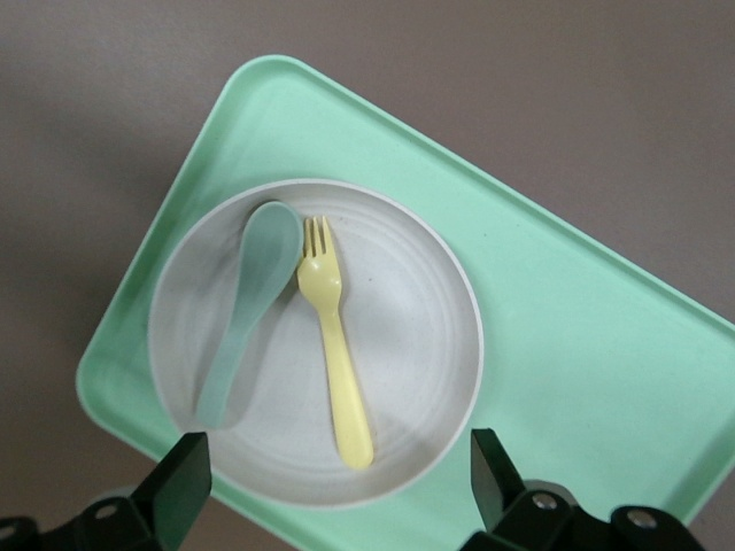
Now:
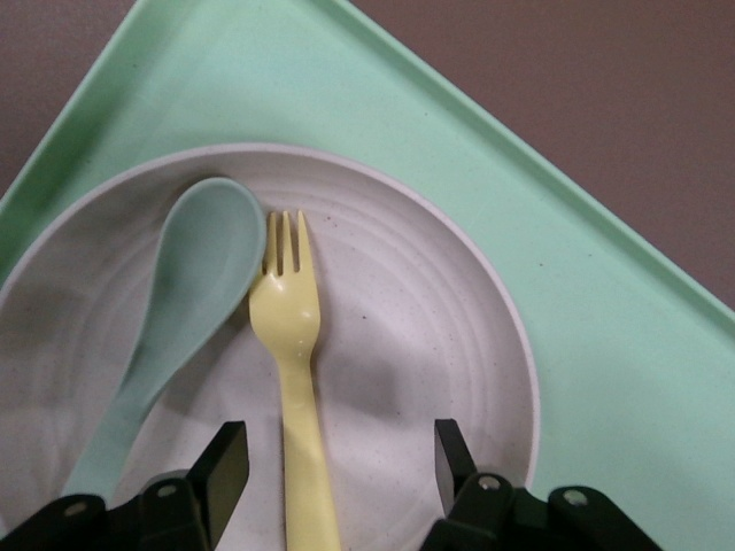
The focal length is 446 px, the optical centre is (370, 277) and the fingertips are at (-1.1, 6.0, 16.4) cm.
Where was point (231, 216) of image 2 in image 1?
[281, 224]
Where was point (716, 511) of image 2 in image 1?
[630, 396]
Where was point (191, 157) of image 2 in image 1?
[254, 192]
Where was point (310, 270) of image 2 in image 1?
[333, 252]
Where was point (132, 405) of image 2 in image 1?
[235, 342]
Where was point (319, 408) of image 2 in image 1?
[346, 339]
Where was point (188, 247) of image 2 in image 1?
[259, 246]
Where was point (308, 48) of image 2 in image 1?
[319, 114]
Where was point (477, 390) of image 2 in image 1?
[447, 321]
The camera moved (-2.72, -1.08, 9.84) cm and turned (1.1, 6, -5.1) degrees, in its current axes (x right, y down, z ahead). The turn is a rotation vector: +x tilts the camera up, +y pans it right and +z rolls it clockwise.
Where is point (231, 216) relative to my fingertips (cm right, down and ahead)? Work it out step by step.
Same point in image 1: (281, 224)
Lens distortion: small
Without the rotation = (281, 224) rotated by (-1.1, -6, 5.1) degrees = (236, 221)
Shift in x = 236 − 231 = 5 px, too small to triangulate
Depth by eye ≈ 15.4 cm
Right of the camera = (x − centre x) × depth ÷ focal length = (231 − 370) × 15.4 ÷ 446 = -4.8 cm
Down from the camera = (y − centre y) × depth ÷ focal length = (216 − 277) × 15.4 ÷ 446 = -2.1 cm
Offset = (right, down, depth) − fingertips = (-4.8, -2.1, 15.4) − (-1.1, 6.0, 16.4) = (-3.7, -8.1, -1.0) cm
Would closing now pinch that exact spot? no
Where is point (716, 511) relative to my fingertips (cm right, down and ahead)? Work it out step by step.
Same point in image 1: (630, 396)
Lens distortion: small
Without the rotation = (630, 396) rotated by (-1.1, -6, 5.1) degrees = (561, 418)
Shift in x = 561 − 716 = -155 px
Pixels from centre = 561 − 370 = 191 px
Depth = (focal length × move right − pixels from centre × move ahead) ÷ shift = (446 × (-2.72) − 191 × 9.84) ÷ (-155) = (-1213.12 − 1879.44) ÷ (-155) = -3092.56 ÷ (-155) = 20.0 cm
Right of the camera ≈ 15.7 cm
Down from the camera ≈ 10.7 cm
Offset = (right, down, depth) − fingertips = (15.7, 10.7, 20.0) − (-1.1, 6.0, 16.4) = (16.8, 4.7, 3.6) cm
Would closing now pinch that exact spot? no
